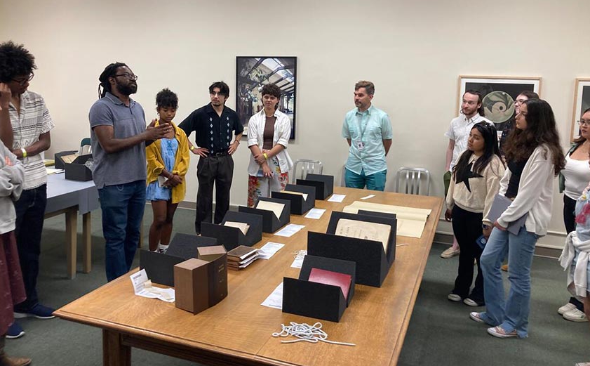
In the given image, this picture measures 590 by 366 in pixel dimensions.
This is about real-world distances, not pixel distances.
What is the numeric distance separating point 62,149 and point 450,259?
17.8 feet

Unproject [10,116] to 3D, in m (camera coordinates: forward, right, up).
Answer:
(2.81, -1.66, 0.39)

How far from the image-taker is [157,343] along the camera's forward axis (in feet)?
5.75

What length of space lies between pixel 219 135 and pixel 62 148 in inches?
137

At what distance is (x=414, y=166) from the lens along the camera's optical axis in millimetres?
5203

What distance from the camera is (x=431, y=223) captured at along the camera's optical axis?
3169mm

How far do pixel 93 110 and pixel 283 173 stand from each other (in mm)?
2054

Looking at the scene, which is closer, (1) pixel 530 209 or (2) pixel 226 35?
(1) pixel 530 209

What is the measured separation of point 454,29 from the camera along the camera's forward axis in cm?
486

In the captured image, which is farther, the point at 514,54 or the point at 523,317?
the point at 514,54

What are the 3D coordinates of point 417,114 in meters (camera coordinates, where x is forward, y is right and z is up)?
(5.11, 1.30, 0.72)

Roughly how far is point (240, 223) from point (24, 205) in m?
1.42

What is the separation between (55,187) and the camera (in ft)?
12.9

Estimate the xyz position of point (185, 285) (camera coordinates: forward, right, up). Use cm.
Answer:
(182, -41, -39)

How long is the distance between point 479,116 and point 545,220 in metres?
2.00

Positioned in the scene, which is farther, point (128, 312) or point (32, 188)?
point (32, 188)

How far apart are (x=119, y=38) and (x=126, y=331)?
17.6 feet

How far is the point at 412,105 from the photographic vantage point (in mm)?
5114

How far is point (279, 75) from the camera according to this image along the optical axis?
18.3ft

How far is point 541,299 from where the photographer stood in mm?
3809

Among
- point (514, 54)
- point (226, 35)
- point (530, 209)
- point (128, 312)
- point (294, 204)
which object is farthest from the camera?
point (226, 35)

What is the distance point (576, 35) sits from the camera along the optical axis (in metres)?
4.51

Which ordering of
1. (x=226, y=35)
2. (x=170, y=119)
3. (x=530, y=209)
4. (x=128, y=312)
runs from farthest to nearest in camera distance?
(x=226, y=35) > (x=170, y=119) > (x=530, y=209) > (x=128, y=312)
